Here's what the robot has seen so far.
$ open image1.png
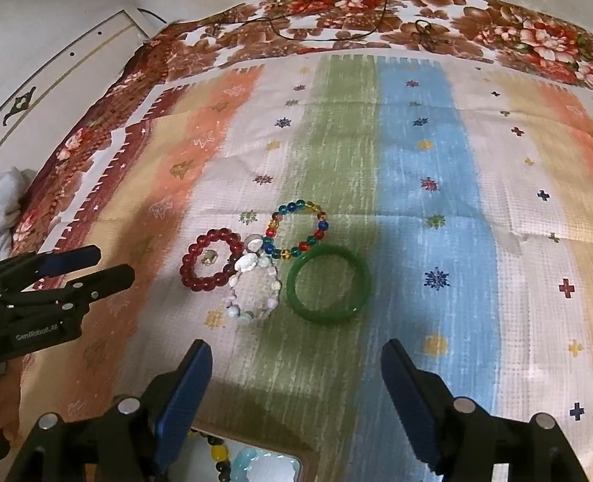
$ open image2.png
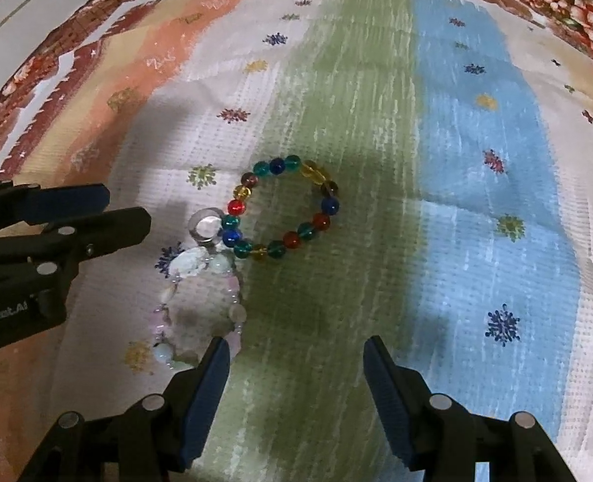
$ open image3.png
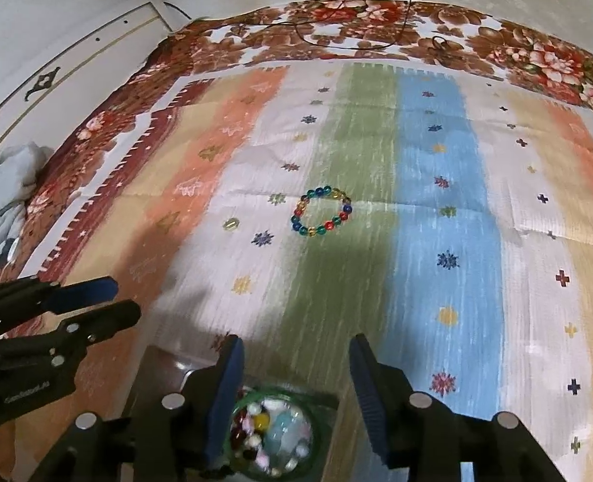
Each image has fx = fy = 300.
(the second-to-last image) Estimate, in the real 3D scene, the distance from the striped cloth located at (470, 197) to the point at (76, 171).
Between the striped cloth located at (470, 197) and the point at (76, 171), the distance is 30.3 cm.

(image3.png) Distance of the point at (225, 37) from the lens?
As far as I can tell, the point at (225, 37) is 76.9 cm from the camera.

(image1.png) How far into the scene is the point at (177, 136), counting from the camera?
Along the camera's viewing axis, the point at (177, 136) is 46.3 cm out.

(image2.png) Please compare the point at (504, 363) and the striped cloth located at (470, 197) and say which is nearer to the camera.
Of the point at (504, 363) and the striped cloth located at (470, 197), the camera is closer to the point at (504, 363).

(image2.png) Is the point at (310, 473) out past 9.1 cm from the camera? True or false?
True.

